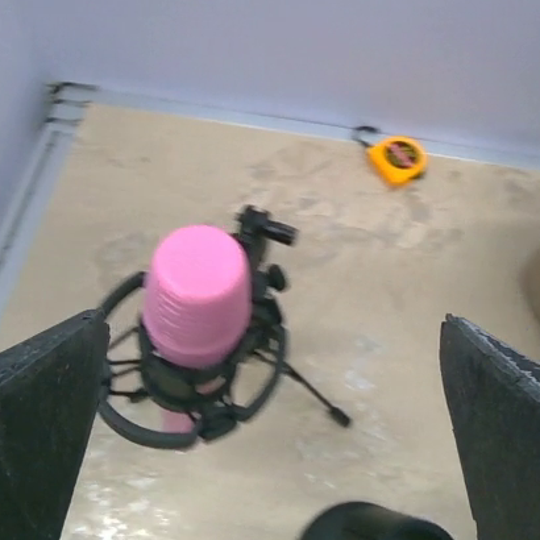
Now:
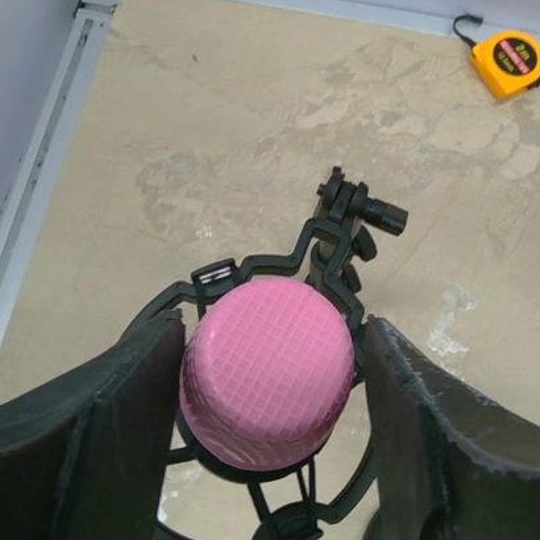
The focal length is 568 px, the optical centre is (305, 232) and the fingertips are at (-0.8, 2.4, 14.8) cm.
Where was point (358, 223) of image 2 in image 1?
[268, 239]
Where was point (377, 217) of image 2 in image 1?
[280, 234]
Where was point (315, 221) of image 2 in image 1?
[234, 234]
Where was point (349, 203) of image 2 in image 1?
[255, 222]
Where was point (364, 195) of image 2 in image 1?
[265, 218]
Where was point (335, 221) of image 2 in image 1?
[247, 234]
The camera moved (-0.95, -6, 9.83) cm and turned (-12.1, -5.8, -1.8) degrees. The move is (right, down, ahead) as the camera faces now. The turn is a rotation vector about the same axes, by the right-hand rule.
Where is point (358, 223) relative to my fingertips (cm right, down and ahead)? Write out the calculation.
In image 1: (268, 239)
Lens distortion: small
Without the rotation = (268, 239) rotated by (12.1, 5.8, 1.8) degrees = (327, 117)
Parallax in y = 117 − 223 = -106 px
Pixels from centre = 117 − 232 = -115 px
Depth = (focal length × move down − pixels from centre × move ahead) ÷ parallax = (568 × (-6) − (-115) × 9.83) ÷ (-106) = (-3408 − (-1130.45)) ÷ (-106) = -2277.55 ÷ (-106) = 21.5 cm
Right of the camera = (x − centre x) × depth ÷ focal length = (358 − 305) × 21.5 ÷ 568 = 2.0 cm
Down from the camera = (y − centre y) × depth ÷ focal length = (223 − 232) × 21.5 ÷ 568 = -0.3 cm
Offset = (right, down, depth) − fingertips = (2.0, -0.3, 21.5) − (-0.8, 2.4, 14.8) = (2.8, -2.7, 6.7) cm
Would the fingertips close on that exact spot? no
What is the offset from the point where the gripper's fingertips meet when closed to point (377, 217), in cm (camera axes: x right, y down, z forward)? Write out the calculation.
In image 1: (280, 234)
Lens distortion: small
Without the rotation = (280, 234) rotated by (12.1, 5.8, 1.8) degrees = (340, 112)
Parallax in y = 112 − 217 = -105 px
Pixels from centre = 112 − 232 = -120 px
Depth = (focal length × move down − pixels from centre × move ahead) ÷ parallax = (568 × (-6) − (-120) × 9.83) ÷ (-105) = (-3408 − (-1179.6)) ÷ (-105) = -2228.4 ÷ (-105) = 21.2 cm
Right of the camera = (x − centre x) × depth ÷ focal length = (377 − 305) × 21.2 ÷ 568 = 2.7 cm
Down from the camera = (y − centre y) × depth ÷ focal length = (217 − 232) × 21.2 ÷ 568 = -0.6 cm
Offset = (right, down, depth) − fingertips = (2.7, -0.6, 21.2) − (-0.8, 2.4, 14.8) = (3.5, -3.0, 6.4) cm
Would the fingertips close on that exact spot? no
